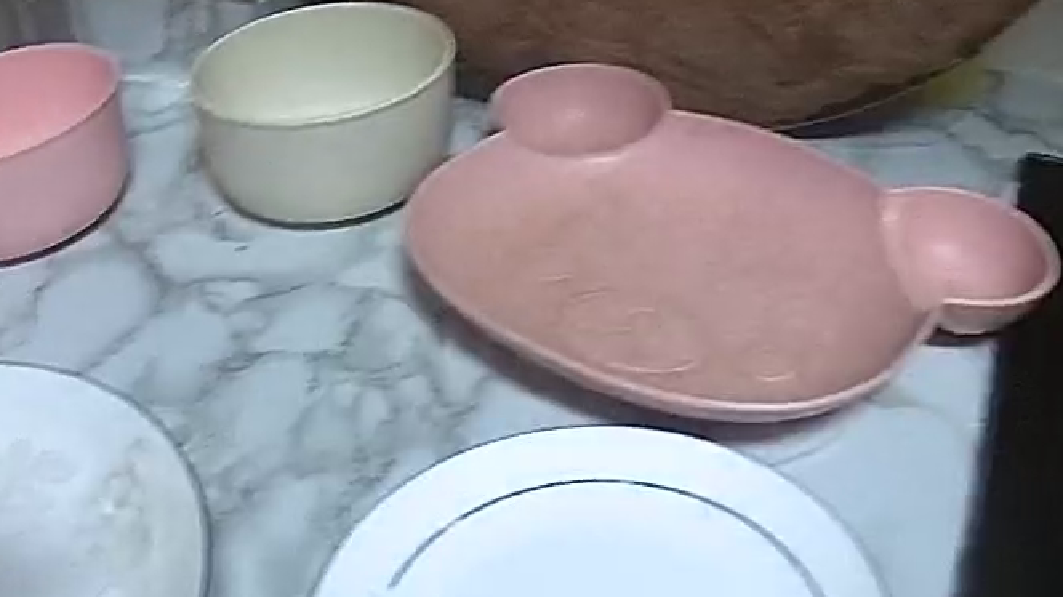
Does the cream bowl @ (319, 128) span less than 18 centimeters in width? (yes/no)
yes
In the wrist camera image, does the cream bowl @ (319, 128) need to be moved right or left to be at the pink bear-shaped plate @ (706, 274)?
right
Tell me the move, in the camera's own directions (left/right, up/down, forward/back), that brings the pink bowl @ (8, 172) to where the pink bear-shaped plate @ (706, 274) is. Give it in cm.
right by 28 centimeters; down by 4 centimeters; forward by 2 centimeters
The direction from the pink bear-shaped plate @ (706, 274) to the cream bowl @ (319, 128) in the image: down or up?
up
